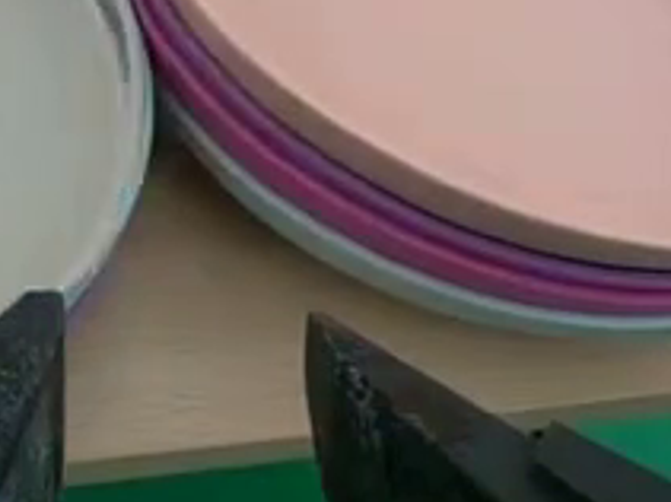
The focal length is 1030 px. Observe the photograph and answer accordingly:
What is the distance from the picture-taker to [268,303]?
236 mm

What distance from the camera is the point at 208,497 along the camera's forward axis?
0.366 m

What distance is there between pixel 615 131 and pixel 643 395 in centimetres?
6.4

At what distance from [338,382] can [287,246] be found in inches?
5.94

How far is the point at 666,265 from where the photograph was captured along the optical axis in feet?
0.715

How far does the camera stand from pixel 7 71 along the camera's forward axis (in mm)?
202

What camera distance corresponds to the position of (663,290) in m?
0.228

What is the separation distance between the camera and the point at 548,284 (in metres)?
0.220

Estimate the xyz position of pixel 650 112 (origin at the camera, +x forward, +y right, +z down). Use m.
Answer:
(0.282, 0.076, -0.035)

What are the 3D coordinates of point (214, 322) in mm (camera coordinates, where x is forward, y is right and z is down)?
(229, -27, 16)

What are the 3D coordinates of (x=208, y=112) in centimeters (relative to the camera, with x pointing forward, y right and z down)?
(21.8, -2.7, -2.9)

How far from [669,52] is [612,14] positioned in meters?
0.019

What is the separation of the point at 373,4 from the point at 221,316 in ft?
0.334

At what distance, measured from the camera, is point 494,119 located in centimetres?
26.6

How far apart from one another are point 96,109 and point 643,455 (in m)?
0.300

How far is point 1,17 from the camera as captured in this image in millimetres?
207

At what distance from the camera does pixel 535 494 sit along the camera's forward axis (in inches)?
2.80

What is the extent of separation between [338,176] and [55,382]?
128mm
